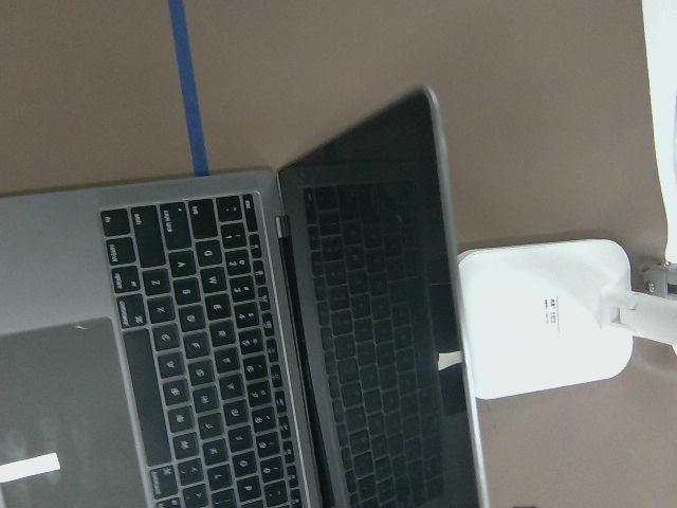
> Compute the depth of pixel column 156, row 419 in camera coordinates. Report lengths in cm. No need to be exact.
Depth: 34 centimeters.
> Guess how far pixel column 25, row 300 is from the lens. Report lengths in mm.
Somewhere near 318 millimeters.
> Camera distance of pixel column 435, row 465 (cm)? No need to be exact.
21 centimeters or so.
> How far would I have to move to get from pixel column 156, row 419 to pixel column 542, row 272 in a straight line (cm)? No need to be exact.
Estimated: 32 centimeters.
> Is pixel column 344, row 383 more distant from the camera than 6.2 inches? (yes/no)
yes
